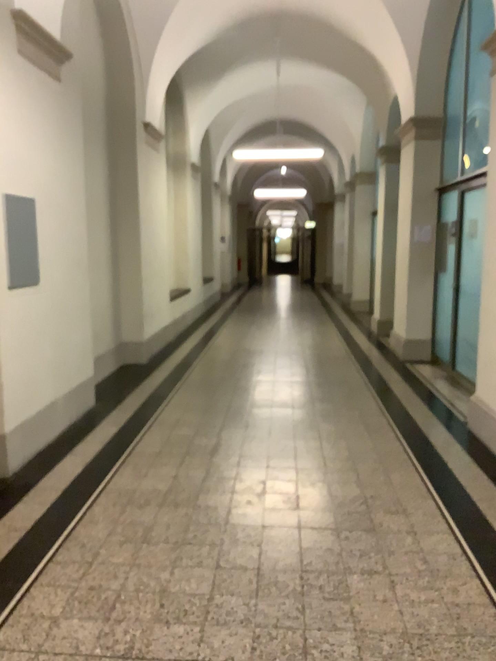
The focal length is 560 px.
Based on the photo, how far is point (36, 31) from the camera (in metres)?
3.92

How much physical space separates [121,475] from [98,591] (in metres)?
1.24

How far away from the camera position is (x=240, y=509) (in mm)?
3219

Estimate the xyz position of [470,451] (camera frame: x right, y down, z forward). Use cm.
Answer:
(163, 94, 406)

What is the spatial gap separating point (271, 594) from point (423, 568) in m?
0.75

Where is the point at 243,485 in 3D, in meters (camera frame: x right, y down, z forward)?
(-0.03, 1.03, 3.53)

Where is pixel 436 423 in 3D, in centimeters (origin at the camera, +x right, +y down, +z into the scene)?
(159, 84, 467)

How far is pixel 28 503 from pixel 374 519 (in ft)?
6.56

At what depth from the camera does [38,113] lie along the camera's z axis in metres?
3.99

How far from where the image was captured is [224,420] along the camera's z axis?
4.73m

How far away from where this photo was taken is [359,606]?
2.35m

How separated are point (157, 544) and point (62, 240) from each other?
261cm

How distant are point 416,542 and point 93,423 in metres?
2.82

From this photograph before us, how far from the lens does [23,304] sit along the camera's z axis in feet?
12.4

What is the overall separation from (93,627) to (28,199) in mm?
2717

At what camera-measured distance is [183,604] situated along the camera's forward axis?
7.77ft

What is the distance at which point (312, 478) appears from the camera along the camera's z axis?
12.0 feet

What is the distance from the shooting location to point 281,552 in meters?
2.77
